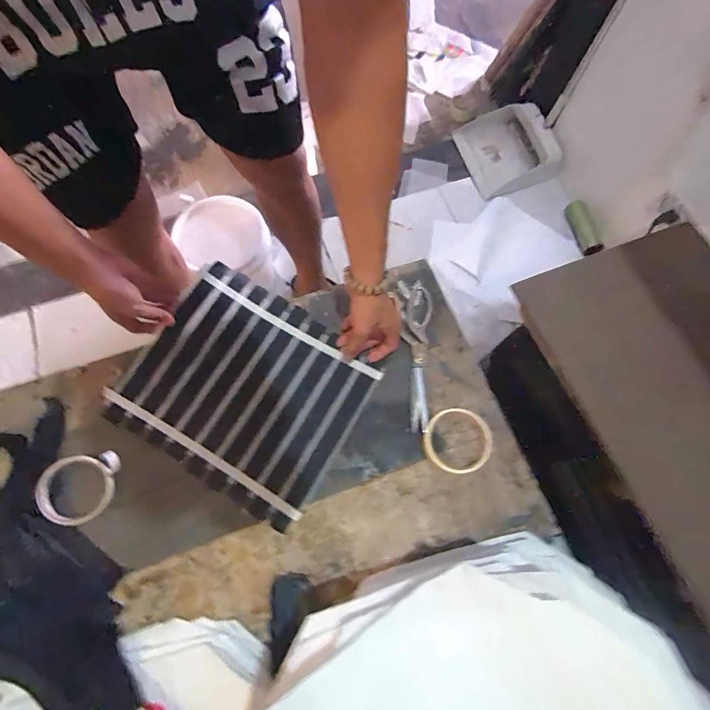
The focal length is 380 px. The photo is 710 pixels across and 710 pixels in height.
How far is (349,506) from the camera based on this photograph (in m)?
0.532

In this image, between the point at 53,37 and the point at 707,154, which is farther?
the point at 707,154

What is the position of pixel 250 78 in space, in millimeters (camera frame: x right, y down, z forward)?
(-130, -345, 478)

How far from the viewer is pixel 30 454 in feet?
1.761

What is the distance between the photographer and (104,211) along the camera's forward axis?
1.575ft

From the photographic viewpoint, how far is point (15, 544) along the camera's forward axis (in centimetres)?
48.5

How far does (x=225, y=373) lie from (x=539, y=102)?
1156 mm

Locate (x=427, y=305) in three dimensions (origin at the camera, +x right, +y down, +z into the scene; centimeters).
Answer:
(11.5, -7.9, 61.4)

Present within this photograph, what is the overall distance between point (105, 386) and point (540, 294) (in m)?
0.658

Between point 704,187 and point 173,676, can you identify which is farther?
point 704,187

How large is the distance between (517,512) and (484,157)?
42.82 inches

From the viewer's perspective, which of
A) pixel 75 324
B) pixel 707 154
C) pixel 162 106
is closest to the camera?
pixel 707 154

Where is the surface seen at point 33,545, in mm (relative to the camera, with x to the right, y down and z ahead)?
(-411, 244, 491)

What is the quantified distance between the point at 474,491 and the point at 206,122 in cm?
65.5

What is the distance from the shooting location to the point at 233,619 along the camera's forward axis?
19.07 inches

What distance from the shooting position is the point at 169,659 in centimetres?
46.2

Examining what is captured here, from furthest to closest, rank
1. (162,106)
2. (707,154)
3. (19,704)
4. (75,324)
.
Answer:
(162,106) → (75,324) → (707,154) → (19,704)

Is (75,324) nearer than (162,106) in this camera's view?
Yes

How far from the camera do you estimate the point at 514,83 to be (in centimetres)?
117.4

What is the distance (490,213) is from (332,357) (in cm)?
80.0

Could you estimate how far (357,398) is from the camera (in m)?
0.581

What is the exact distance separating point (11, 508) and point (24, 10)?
56.0 cm

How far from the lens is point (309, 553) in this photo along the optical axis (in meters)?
0.518
